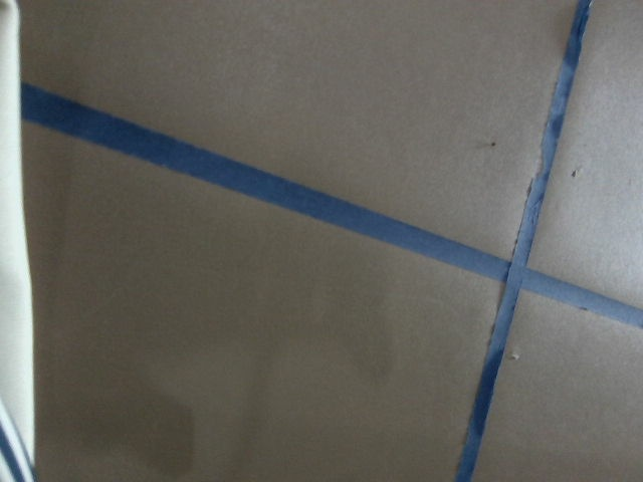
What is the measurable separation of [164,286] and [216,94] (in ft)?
0.246

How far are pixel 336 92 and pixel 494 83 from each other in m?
0.087

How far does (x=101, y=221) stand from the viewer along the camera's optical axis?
0.541ft

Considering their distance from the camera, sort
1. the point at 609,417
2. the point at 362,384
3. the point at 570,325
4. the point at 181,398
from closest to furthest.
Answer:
the point at 181,398 → the point at 362,384 → the point at 570,325 → the point at 609,417

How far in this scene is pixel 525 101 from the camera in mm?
237

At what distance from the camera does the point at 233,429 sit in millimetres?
188

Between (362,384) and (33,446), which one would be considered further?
(362,384)

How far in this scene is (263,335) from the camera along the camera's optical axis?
0.622ft

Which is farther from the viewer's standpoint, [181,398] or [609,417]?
[609,417]

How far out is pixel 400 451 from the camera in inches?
8.63

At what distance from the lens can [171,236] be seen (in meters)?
0.174

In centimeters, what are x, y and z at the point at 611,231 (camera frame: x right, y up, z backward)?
(16.7, 0.5, -26.8)

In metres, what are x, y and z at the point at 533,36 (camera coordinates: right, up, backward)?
(0.108, 0.104, -0.237)

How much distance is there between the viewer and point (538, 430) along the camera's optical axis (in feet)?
0.835

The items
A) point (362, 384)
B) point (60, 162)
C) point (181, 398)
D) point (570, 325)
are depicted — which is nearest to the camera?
point (60, 162)

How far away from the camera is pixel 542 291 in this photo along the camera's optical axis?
248 mm

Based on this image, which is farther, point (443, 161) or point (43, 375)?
point (443, 161)

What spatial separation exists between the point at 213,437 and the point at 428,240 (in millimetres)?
126

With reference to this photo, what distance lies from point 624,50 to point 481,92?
0.359 feet

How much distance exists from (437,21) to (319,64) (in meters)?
0.065

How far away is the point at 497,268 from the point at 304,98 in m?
0.128

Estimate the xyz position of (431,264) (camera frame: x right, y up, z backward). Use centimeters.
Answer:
(5.1, -1.2, -21.9)

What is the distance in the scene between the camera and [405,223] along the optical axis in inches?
8.35
